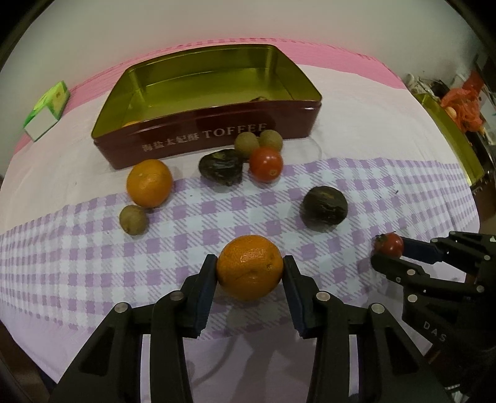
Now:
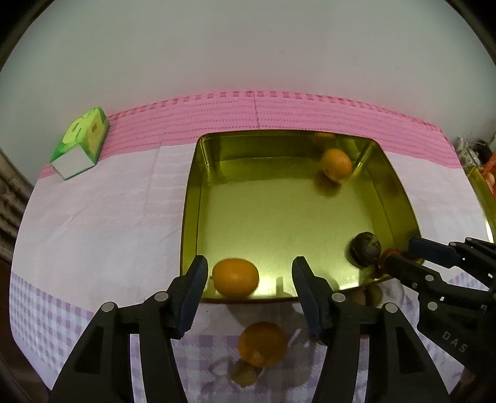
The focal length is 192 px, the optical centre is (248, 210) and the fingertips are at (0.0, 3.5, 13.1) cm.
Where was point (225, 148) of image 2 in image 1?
[151, 74]
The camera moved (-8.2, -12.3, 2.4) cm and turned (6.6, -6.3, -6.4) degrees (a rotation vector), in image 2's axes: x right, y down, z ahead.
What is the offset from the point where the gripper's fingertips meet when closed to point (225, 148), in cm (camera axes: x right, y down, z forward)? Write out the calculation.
Same point in image 1: (151, 74)
Lens distortion: too large to triangulate
Estimated depth ≈ 22.5 cm
Right of the camera ≈ -2.9 cm
Down from the camera ≈ -7.6 cm
Offset = (right, down, depth) - fingertips = (-2.9, -7.6, 22.5) - (0.0, 3.5, 13.1) = (-2.9, -11.1, 9.4) cm
If I closed now, would that point be between the fingertips? no
